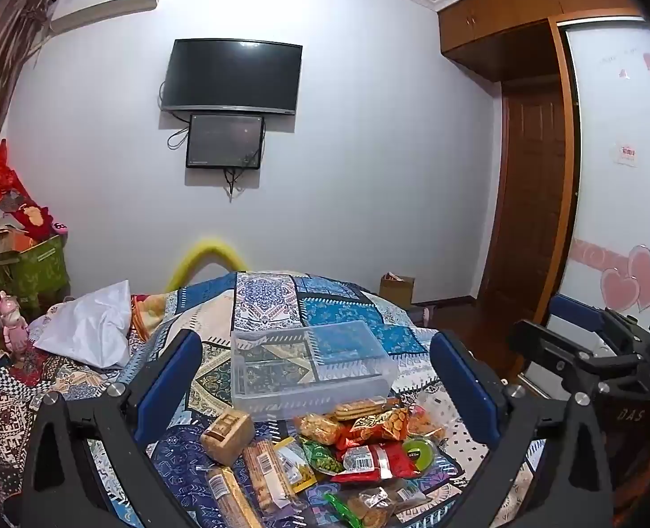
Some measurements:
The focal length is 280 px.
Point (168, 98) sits 105 cm from the camera.
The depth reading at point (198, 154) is 119 cm.
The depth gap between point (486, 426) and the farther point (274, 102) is 117 cm.
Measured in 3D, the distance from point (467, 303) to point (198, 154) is 238 cm.
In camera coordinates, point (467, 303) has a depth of 225 cm.
